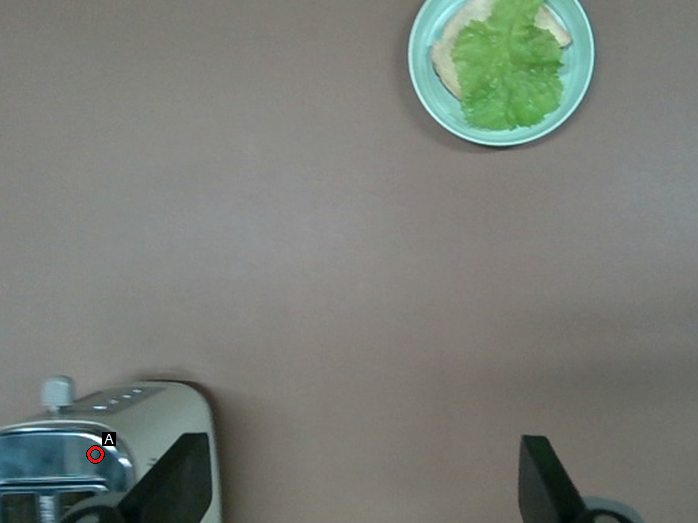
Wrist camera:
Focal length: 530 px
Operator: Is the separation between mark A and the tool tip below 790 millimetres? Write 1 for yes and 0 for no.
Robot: 1
